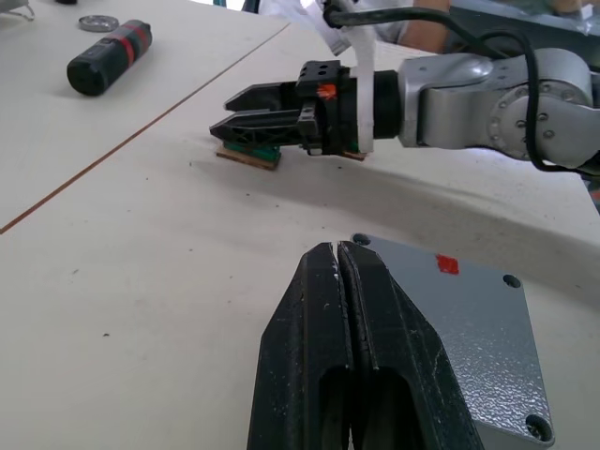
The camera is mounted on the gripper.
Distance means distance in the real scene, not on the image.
distance between pixel (146, 123) and pixel (358, 115): 19.4 centimetres
distance between pixel (322, 238) and pixel (488, 261): 11.8 centimetres
distance between pixel (428, 106) and pixel (555, 199): 16.8 centimetres
which farther pixel (488, 261) or pixel (146, 123): pixel (146, 123)
pixel (358, 115) vs pixel (555, 199) nearer: pixel (358, 115)
deeper object, pixel (322, 238) vs pixel (138, 281): pixel (322, 238)
